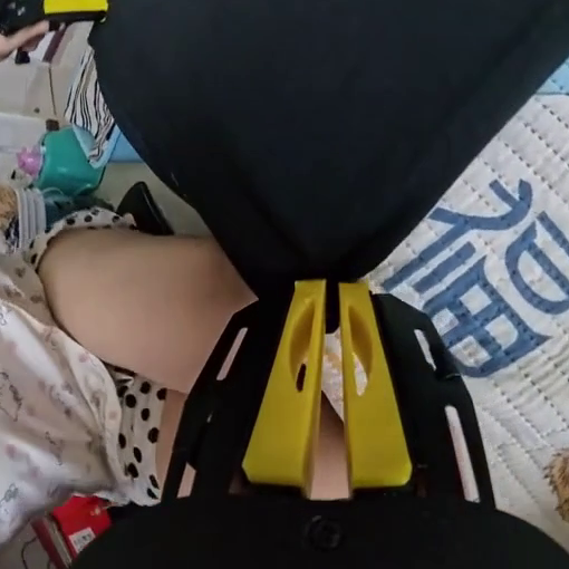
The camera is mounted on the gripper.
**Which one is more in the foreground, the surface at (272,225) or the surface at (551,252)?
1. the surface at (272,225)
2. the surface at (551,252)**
2. the surface at (551,252)

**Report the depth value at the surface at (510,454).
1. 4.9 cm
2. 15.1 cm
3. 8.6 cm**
2. 15.1 cm

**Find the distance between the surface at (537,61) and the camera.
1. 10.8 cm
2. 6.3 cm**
1. 10.8 cm

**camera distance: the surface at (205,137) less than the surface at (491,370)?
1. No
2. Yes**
1. No

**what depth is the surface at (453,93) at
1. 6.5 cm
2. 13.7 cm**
2. 13.7 cm

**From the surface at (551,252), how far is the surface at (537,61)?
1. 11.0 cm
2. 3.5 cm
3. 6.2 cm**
1. 11.0 cm

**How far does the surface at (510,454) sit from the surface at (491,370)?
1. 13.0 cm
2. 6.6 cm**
2. 6.6 cm

